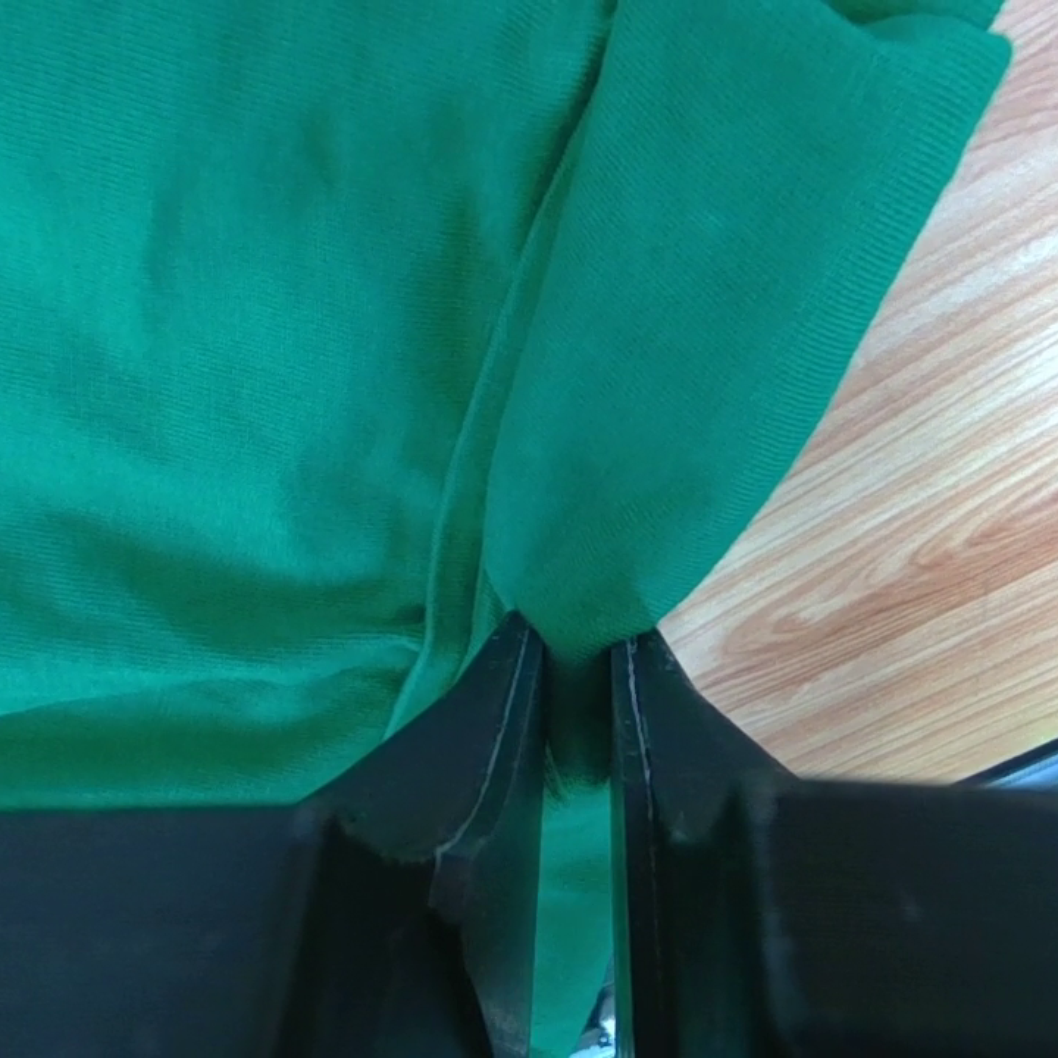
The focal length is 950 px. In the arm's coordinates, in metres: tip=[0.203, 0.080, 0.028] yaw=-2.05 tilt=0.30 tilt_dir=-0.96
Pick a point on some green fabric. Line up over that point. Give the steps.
Green fabric: pixel (704, 288)
Spot straight below the gripper: (555, 564)
Gap right in the image ≈ 0.019 m
Gap up in the image ≈ 0.054 m
Image right, in the arm's axes = (cos(yaw), sin(yaw)) = (cos(-2.05), sin(-2.05)) = (-0.461, -0.887)
Image up, in the arm's axes = (-sin(yaw), cos(yaw)) = (0.887, -0.461)
Move = gap right * image right + gap up * image up = 0.019 * (-0.461, -0.887) + 0.054 * (0.887, -0.461) = (0.039, -0.042) m
Goal = tip + move = (0.203, 0.080) + (0.039, -0.042) = (0.242, 0.038) m
Distance to move = sqrt(0.039^2 + (-0.042)^2) = 0.057 m
Already lined up (within 0.02 m)? 0.057 >= 0.02, so no
